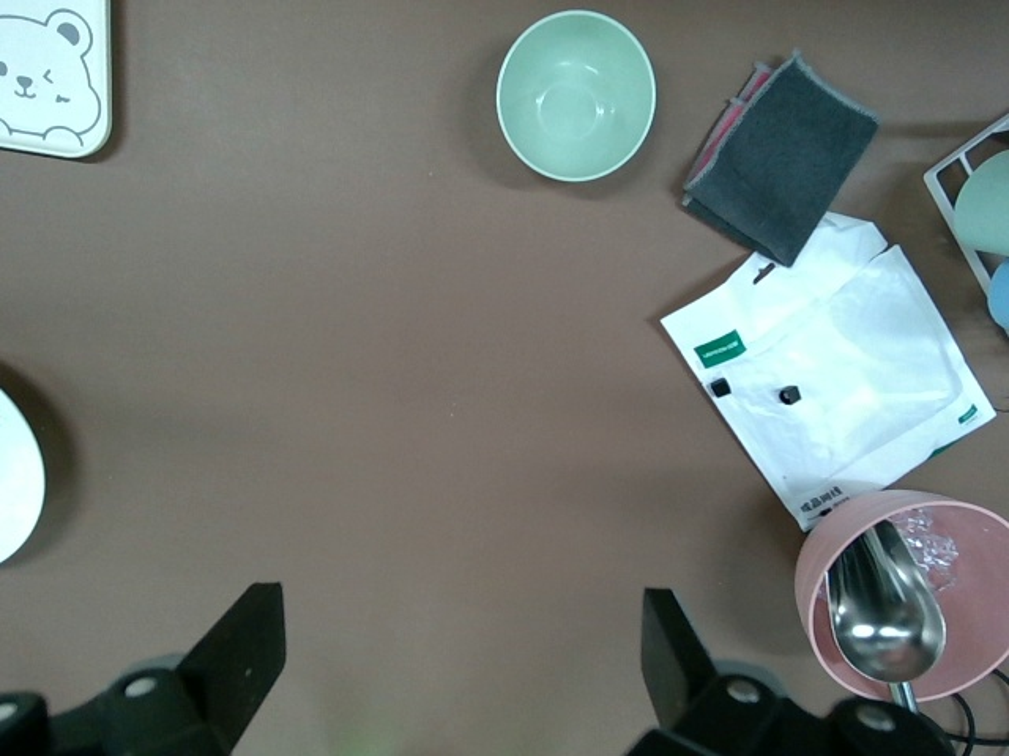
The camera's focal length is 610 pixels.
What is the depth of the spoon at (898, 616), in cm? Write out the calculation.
Real span ≈ 9.7 cm
Opposite edges: (839, 648), (934, 598)
Apparent span = √((934 − 839)² + (648 − 598)²) = 107 px
Depth = focal length × real span ÷ apparent span = 610 × 9.7 ÷ 107 = 55.3 cm
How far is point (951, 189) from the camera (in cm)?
52.5
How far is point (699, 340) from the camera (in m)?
0.548
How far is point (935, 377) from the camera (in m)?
0.560
